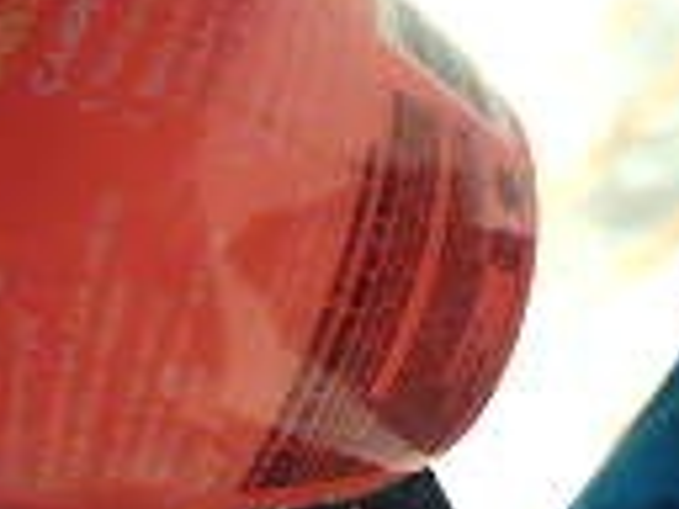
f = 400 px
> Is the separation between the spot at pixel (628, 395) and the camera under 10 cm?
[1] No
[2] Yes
1
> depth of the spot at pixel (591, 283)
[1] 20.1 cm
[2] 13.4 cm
1
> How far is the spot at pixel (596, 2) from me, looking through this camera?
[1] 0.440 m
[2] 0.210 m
2
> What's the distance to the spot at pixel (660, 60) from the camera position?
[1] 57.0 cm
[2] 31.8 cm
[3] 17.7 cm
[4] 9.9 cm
3
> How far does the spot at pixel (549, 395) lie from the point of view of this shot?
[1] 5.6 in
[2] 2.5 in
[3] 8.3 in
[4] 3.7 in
3
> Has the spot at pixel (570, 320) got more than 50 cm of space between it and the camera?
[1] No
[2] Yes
1
